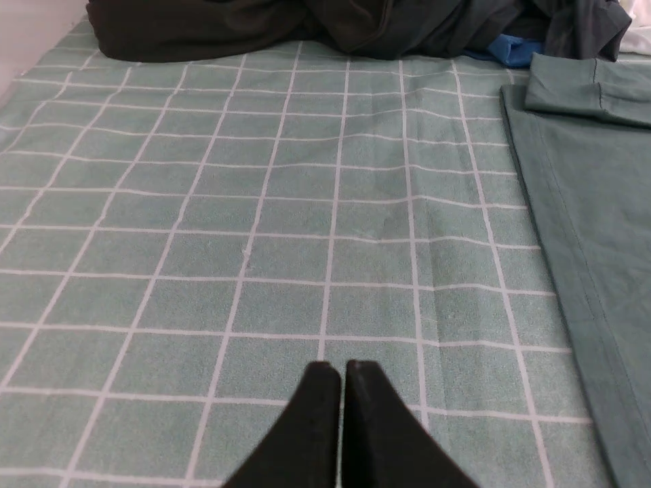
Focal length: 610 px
Q: Could you estimate how far pixel (494, 357) is from the camera, in m?
A: about 0.291 metres
Q: Of pixel (1, 95) and pixel (519, 195), which is a longer way from the camera?
A: pixel (1, 95)
Q: Can you tell how far pixel (283, 375) is from the camera, in m?
A: about 0.284 metres
